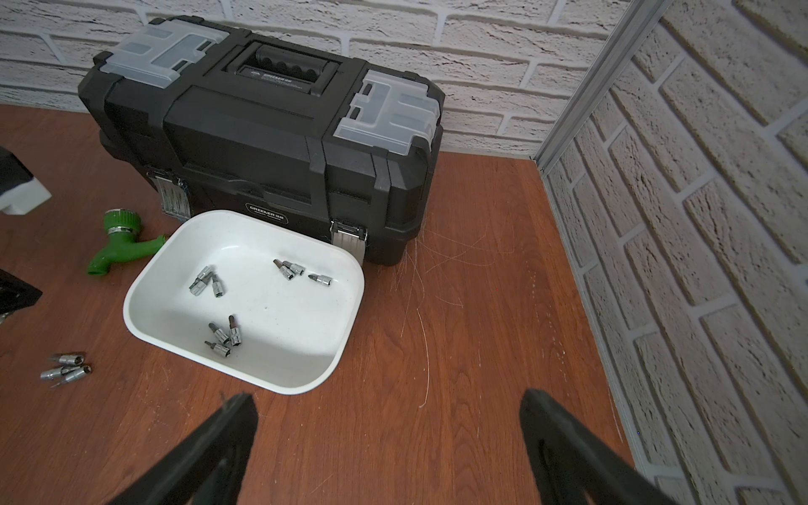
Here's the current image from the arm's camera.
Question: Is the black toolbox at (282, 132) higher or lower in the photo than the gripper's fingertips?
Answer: higher

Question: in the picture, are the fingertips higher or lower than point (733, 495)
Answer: higher

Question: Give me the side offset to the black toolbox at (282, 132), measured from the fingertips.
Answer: left by 11.5 centimeters

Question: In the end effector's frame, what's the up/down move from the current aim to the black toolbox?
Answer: up by 5.7 centimeters

